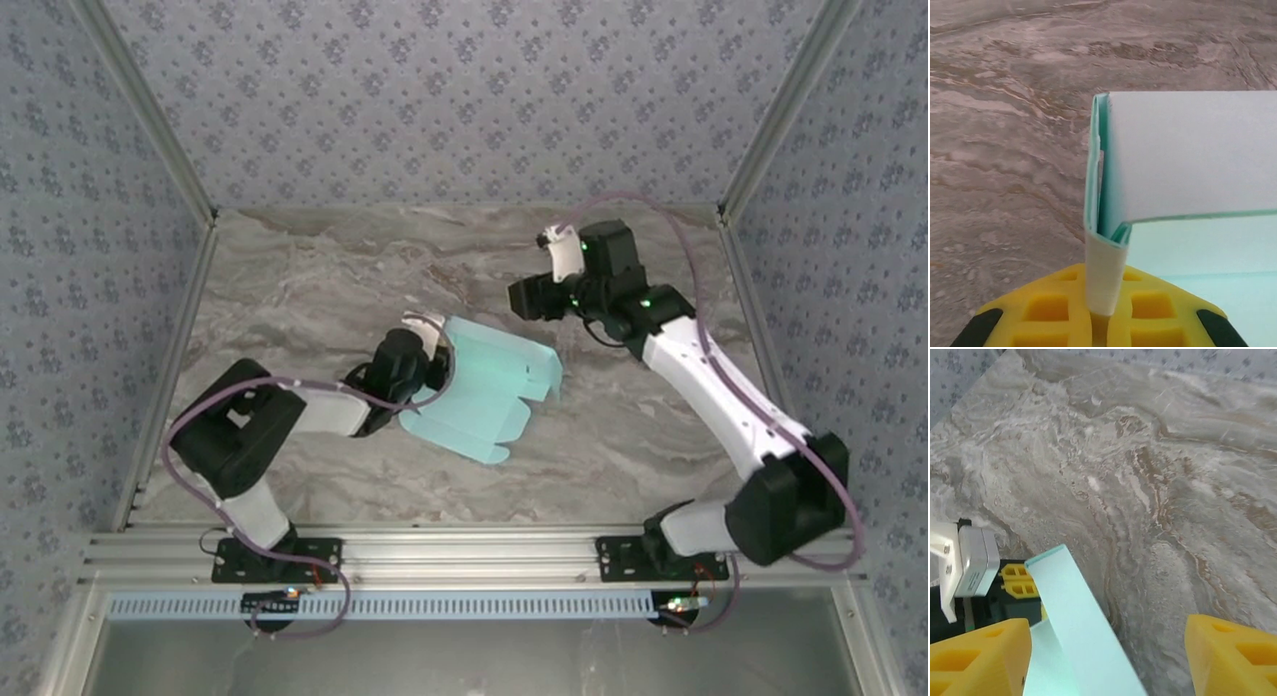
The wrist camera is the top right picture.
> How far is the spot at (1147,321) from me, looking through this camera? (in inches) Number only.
2.3
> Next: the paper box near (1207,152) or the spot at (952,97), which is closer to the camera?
paper box near (1207,152)
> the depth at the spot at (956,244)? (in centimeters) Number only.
15.1
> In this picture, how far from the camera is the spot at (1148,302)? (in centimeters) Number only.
7.1
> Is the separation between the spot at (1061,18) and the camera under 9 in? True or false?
False
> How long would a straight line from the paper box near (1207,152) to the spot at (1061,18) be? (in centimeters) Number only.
29.7
